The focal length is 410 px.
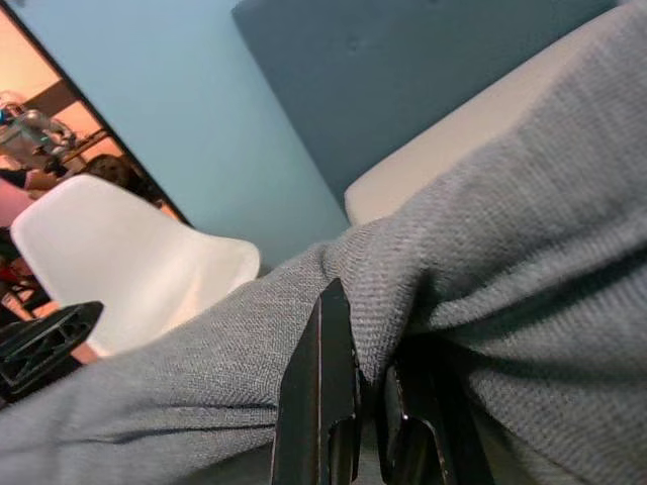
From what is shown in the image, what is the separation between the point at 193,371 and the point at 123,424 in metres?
0.031

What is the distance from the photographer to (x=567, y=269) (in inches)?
2.37

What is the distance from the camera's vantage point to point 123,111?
94.1 centimetres

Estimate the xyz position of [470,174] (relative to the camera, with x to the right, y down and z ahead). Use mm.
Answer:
(23, -10, 67)

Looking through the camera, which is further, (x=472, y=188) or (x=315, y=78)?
(x=315, y=78)

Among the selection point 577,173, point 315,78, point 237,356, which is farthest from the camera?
point 315,78

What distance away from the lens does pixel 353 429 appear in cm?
6.7

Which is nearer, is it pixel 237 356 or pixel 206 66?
pixel 237 356

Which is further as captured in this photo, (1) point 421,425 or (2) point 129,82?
(2) point 129,82

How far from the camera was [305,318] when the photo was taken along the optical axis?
0.109m

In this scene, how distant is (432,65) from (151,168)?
0.713 metres

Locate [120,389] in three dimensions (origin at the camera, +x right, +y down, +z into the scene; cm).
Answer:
(-6.2, 4.6, 12.3)

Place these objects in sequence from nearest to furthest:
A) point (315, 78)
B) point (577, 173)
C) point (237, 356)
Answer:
point (577, 173) → point (237, 356) → point (315, 78)

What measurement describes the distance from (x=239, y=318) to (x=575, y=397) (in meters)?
0.083

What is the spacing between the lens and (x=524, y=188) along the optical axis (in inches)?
2.38

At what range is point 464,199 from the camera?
0.065 meters

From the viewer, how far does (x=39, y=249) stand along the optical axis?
3.030ft

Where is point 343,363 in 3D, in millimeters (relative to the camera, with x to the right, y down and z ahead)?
(3, 23, 73)

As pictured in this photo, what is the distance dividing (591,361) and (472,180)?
3.4cm

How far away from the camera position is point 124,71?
0.903 meters

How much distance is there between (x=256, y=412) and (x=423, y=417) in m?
0.052

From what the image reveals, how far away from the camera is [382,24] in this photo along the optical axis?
87.6 centimetres

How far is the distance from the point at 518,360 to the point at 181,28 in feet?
3.277
